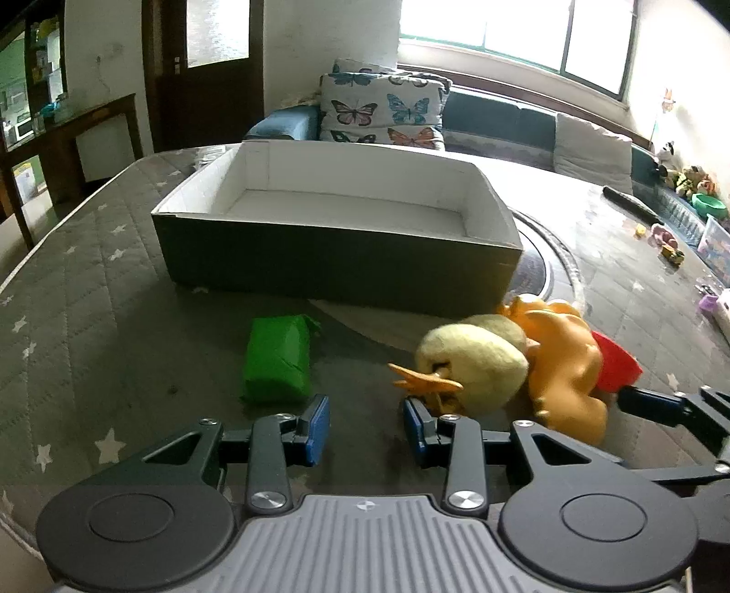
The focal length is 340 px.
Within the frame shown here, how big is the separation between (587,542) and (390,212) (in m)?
0.356

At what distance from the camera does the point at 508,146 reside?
5.341 feet

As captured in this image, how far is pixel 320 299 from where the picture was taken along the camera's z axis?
0.852 ft

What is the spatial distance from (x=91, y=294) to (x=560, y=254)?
507 millimetres

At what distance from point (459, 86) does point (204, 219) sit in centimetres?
218.7

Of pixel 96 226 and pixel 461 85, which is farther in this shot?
pixel 461 85

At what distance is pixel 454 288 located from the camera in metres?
0.236

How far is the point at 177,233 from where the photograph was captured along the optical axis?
0.724 feet

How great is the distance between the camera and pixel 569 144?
4.975 feet

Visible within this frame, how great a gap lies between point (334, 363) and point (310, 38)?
78.87 inches

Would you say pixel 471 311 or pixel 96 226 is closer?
pixel 471 311

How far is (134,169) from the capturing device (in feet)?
1.647

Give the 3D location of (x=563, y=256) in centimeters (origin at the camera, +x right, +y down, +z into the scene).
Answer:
(22.8, -7.5, 34.5)

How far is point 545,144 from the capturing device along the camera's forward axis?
5.197ft

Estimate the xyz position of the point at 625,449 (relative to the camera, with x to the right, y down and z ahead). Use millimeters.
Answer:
(181, 91, 175)

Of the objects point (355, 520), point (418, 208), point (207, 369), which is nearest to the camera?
point (355, 520)

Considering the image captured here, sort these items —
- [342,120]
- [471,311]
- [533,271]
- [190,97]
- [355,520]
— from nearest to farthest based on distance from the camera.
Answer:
1. [355,520]
2. [471,311]
3. [533,271]
4. [342,120]
5. [190,97]

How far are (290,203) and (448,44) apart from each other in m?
2.498

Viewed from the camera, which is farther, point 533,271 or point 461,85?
point 461,85

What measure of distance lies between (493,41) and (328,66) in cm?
137.7

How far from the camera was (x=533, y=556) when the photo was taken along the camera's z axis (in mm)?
41

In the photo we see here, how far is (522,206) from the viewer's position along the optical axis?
1.416 ft

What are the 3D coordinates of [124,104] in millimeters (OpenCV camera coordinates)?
(-1588, -1417, 1437)
